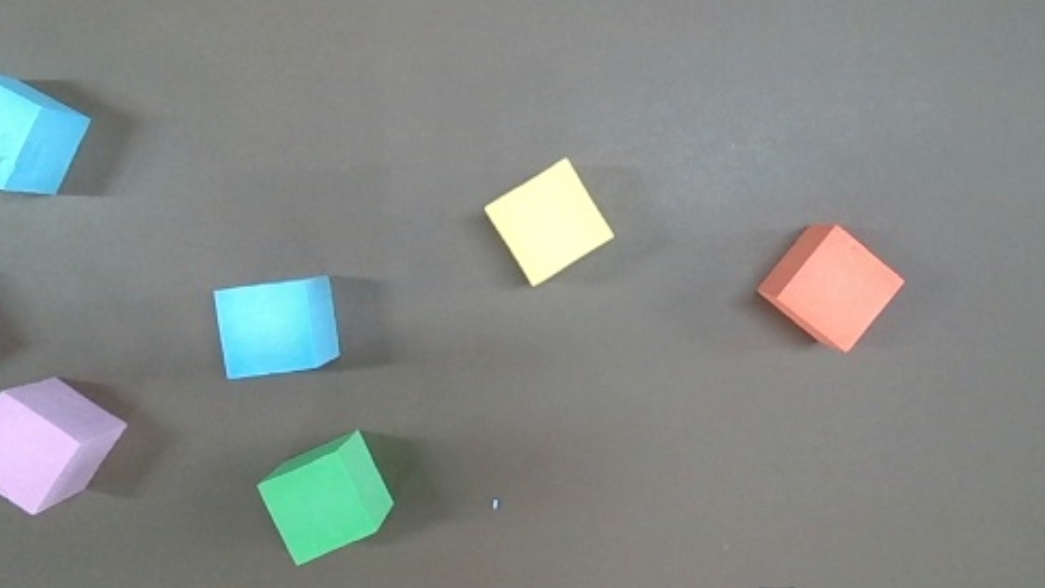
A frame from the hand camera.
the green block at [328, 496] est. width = 7.8 cm
